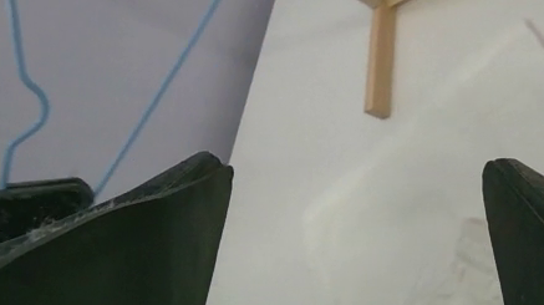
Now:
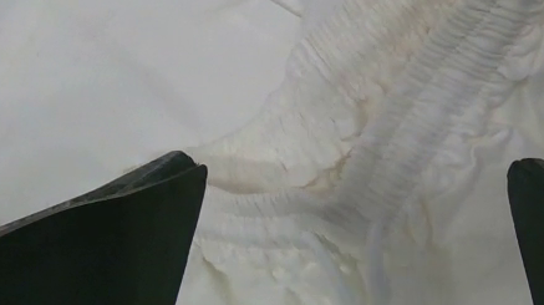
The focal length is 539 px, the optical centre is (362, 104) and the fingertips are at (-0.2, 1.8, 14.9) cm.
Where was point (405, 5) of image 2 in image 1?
out of view
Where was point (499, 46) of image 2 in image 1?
out of view
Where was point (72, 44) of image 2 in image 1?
[464, 122]
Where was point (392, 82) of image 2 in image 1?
out of view
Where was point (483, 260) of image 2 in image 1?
out of view
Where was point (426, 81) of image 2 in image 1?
out of view
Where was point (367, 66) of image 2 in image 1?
out of view
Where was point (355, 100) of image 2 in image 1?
out of view
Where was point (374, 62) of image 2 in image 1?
out of view
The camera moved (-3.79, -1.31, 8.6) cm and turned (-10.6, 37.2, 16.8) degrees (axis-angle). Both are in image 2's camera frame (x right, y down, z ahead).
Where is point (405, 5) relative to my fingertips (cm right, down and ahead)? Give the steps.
In image 1: out of view, so can't triangulate
Depth by eye ≈ 22.5 cm
Right of the camera = (x − centre x) × depth ÷ focal length = (405 − 362) × 22.5 ÷ 539 = 1.8 cm
Down from the camera = (y − centre y) × depth ÷ focal length = (5 − 104) × 22.5 ÷ 539 = -4.1 cm
From the fingertips = (right, down, depth) − fingertips = (1.8, -4.1, 22.5) − (-0.2, 1.8, 14.9) = (2.0, -5.9, 7.6) cm
Would the fingertips close on that exact spot? no
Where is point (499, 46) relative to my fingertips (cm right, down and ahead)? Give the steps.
In image 1: out of view, so can't triangulate
Depth by eye ≈ 20.0 cm
Right of the camera = (x − centre x) × depth ÷ focal length = (499 − 362) × 20.0 ÷ 539 = 5.1 cm
Down from the camera = (y − centre y) × depth ÷ focal length = (46 − 104) × 20.0 ÷ 539 = -2.2 cm
From the fingertips = (right, down, depth) − fingertips = (5.1, -2.2, 20.0) − (-0.2, 1.8, 14.9) = (5.3, -4.0, 5.1) cm
Would the fingertips close on that exact spot? no
